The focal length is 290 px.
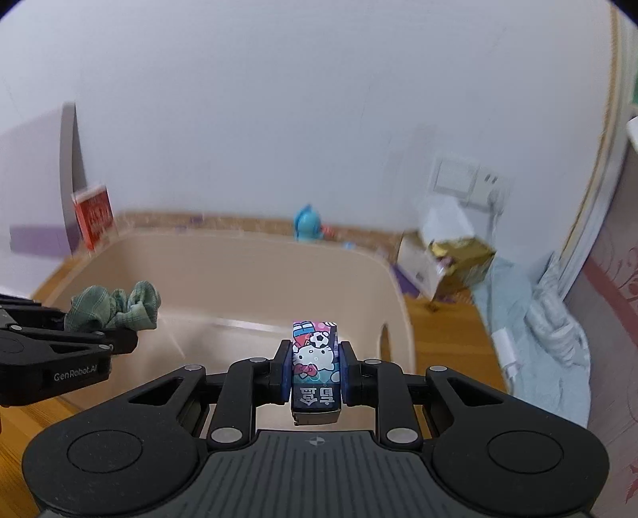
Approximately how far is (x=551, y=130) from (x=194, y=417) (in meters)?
0.674

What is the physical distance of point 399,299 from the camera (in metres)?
0.227

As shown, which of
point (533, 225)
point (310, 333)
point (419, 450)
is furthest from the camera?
point (533, 225)

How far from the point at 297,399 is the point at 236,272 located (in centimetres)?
21.7

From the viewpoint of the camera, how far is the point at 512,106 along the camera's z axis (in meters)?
0.384

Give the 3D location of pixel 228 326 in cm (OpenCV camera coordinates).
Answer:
(-10.3, 5.4, 34.1)

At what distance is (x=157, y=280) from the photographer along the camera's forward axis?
32.2cm

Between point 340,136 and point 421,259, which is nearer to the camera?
point 421,259

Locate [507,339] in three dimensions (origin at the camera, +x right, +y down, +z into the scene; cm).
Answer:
(30.0, 9.1, 38.9)

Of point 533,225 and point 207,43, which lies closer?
point 207,43

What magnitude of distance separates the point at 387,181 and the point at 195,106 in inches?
15.10

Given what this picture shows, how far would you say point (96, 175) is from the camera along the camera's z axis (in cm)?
53.8

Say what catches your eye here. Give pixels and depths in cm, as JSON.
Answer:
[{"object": "light blue cloth", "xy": [530, 318], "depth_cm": 45.1}, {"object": "gold box", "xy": [462, 255], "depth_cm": 40.0}]

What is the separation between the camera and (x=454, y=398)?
7.0 cm

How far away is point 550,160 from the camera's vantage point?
42.5 centimetres

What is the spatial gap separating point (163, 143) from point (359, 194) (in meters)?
0.404

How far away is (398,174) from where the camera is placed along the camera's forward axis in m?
0.501

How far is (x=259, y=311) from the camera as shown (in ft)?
1.106
